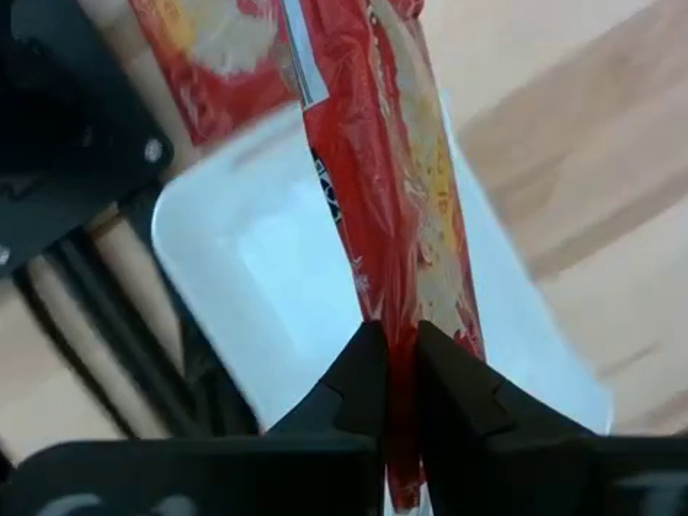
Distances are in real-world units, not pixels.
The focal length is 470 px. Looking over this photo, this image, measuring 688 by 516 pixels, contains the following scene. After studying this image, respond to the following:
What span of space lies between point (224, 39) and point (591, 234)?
238 mm

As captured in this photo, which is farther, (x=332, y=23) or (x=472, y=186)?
(x=472, y=186)

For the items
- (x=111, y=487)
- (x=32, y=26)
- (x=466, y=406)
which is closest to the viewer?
(x=111, y=487)

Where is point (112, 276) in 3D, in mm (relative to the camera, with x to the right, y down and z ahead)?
(-136, 11, 279)

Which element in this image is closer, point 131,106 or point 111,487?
point 111,487

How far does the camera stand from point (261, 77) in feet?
0.861

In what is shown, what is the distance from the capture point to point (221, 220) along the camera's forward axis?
257 millimetres

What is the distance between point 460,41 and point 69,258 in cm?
25.2

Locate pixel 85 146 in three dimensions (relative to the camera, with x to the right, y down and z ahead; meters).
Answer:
(-0.141, -0.061, 0.258)

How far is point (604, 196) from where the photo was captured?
270mm

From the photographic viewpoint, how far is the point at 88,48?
0.820ft

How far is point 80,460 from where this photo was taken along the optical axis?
0.117ft

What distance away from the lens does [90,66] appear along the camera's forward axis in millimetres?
251

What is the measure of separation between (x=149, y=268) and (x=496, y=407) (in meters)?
0.256

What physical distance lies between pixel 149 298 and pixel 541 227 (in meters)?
0.237

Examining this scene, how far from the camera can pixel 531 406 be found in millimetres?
65

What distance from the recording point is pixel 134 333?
27.4 cm

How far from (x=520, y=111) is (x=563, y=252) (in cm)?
8.7

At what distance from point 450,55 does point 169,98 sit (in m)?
0.162

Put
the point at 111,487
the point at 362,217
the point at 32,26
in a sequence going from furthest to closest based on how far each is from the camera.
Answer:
the point at 32,26, the point at 362,217, the point at 111,487

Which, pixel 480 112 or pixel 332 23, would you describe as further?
pixel 480 112

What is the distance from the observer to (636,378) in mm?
287

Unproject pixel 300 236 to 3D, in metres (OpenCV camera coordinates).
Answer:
(-0.025, -0.013, 0.271)
